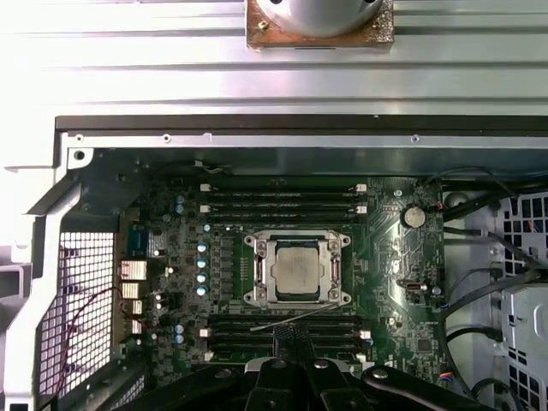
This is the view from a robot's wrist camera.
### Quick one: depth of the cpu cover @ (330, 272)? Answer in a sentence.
Looking through the camera, the cpu cover @ (330, 272) is about 32.3cm away.

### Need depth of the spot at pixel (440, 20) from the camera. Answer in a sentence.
The z-distance from the camera to the spot at pixel (440, 20) is 36.4cm.

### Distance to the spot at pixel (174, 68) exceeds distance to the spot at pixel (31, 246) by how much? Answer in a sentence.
The extra depth of the spot at pixel (174, 68) over the spot at pixel (31, 246) is 16.7cm.

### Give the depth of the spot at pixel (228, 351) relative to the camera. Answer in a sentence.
The picture puts the spot at pixel (228, 351) at a depth of 32.1cm.

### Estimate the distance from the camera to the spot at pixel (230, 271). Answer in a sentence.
The spot at pixel (230, 271) appears at a camera distance of 32.5cm.

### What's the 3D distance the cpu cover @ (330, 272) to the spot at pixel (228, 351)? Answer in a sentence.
The distance from the cpu cover @ (330, 272) to the spot at pixel (228, 351) is 12.2cm.

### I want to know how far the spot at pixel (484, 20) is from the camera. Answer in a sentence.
Measured from the camera, the spot at pixel (484, 20) is 36.3cm away.

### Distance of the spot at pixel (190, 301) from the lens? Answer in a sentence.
Seen from the camera, the spot at pixel (190, 301) lies at a depth of 32.9cm.

